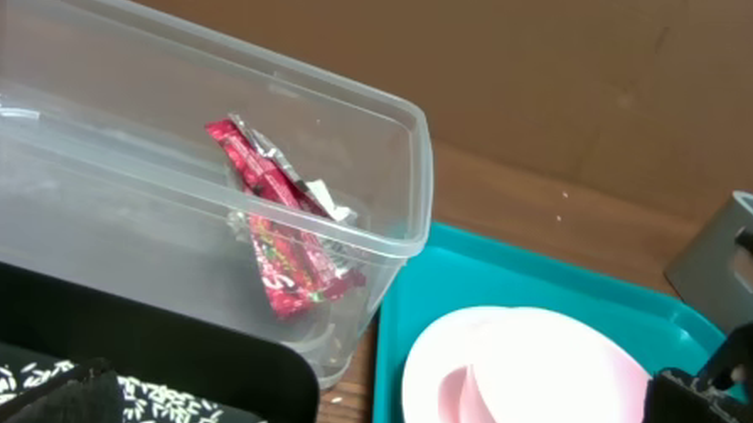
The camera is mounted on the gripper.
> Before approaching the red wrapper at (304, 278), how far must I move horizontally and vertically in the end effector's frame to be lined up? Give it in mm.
37 mm to the left; 73 mm down.
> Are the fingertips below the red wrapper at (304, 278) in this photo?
Yes.
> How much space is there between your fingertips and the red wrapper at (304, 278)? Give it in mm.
161 mm.
